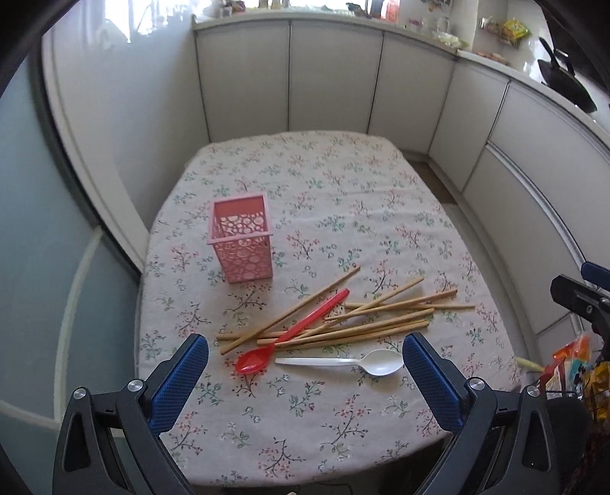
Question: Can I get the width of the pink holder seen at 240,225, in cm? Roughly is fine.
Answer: 7 cm

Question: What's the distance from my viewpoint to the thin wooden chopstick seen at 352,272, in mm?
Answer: 360 mm

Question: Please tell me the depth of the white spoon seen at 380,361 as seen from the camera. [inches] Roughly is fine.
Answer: 11 in

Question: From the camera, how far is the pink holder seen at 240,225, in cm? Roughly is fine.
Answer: 34 cm

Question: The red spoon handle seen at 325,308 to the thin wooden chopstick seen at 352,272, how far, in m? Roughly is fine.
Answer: 0.08 m

